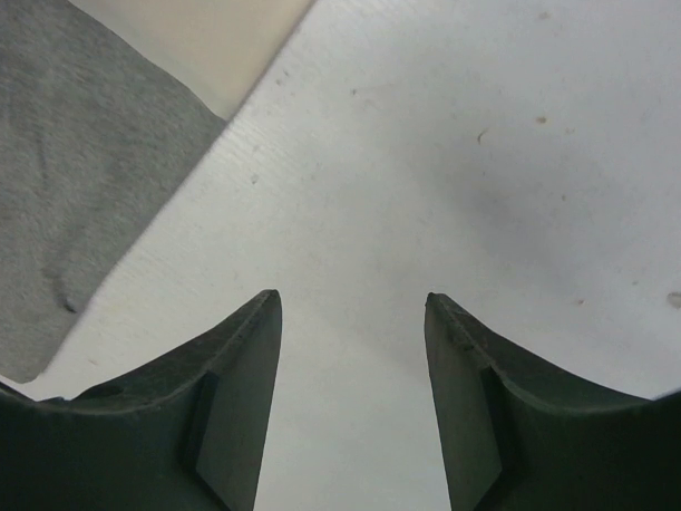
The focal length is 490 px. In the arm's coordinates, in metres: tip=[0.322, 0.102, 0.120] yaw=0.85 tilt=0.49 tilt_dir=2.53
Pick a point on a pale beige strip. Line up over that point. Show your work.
Pale beige strip: pixel (208, 25)
Spot straight below the gripper: (367, 196)
Error right in the image: about -0.074 m
Error up in the image: about 0.083 m
Image right, in the arm's axes = (cos(yaw), sin(yaw)) = (cos(0.85), sin(0.85)) = (0.660, 0.751)
Image up, in the arm's axes = (-sin(yaw), cos(yaw)) = (-0.751, 0.660)
Move = error right * image right + error up * image up = -0.074 * (0.660, 0.751) + 0.083 * (-0.751, 0.660) = (-0.111, -0.001) m
Target = tip + move = (0.322, 0.102) + (-0.111, -0.001) = (0.211, 0.101) m
Length of the move = sqrt((-0.111)^2 + (-0.001)^2) = 0.111 m
Already lined up (within 0.02 m)? 0.111 >= 0.02, so no
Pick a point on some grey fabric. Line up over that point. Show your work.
Grey fabric: pixel (50, 134)
Spot straight below the gripper: (367, 196)
Error right in the image: about -0.164 m
Error up in the image: about 0.032 m
Image right, in the arm's axes = (cos(yaw), sin(yaw)) = (cos(0.85), sin(0.85)) = (0.660, 0.751)
Image up, in the arm's axes = (-sin(yaw), cos(yaw)) = (-0.751, 0.660)
Move = error right * image right + error up * image up = -0.164 * (0.660, 0.751) + 0.032 * (-0.751, 0.660) = (-0.132, -0.102) m
Target = tip + move = (0.322, 0.102) + (-0.132, -0.102) = (0.190, 0.000) m
Length of the move = sqrt((-0.132)^2 + (-0.102)^2) = 0.167 m
Already lined up (within 0.02 m)? 0.167 >= 0.02, so no
